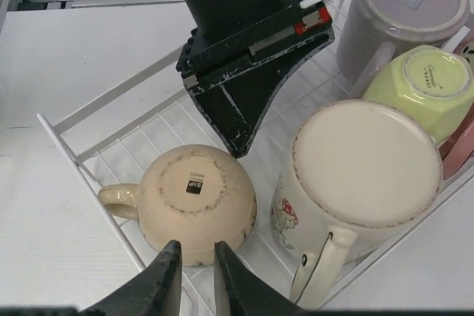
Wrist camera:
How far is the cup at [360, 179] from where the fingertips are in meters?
0.142
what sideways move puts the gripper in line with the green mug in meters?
right 0.171
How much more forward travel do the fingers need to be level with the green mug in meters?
0.155
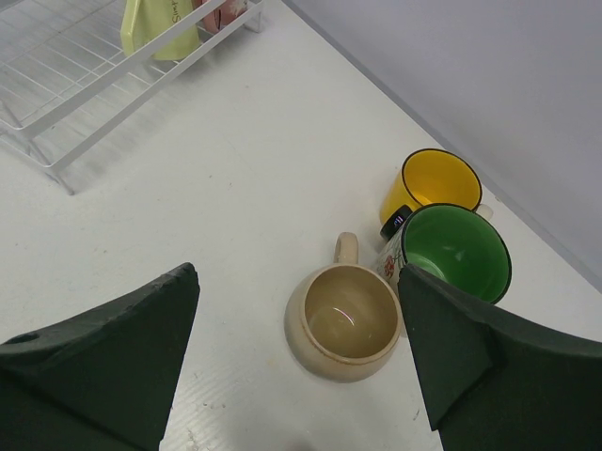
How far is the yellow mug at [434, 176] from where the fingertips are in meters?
0.331
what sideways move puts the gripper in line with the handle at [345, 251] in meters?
right 0.042
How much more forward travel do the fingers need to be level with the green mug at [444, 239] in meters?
0.150
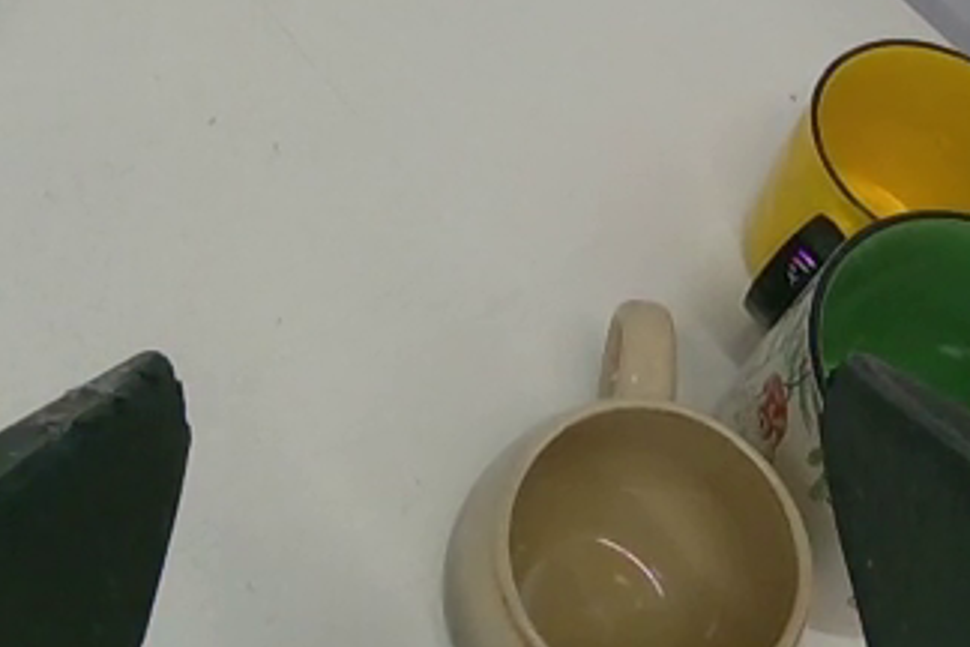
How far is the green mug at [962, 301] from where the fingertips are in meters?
0.266
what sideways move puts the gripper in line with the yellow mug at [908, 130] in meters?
right 0.149
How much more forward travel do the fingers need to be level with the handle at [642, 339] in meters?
0.121
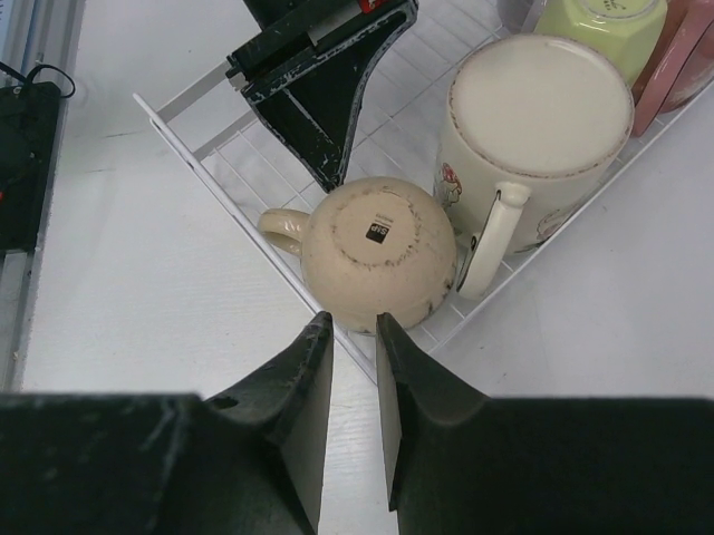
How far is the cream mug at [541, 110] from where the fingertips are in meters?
0.173
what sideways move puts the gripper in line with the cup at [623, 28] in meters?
right 0.157
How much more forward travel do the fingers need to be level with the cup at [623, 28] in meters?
0.190
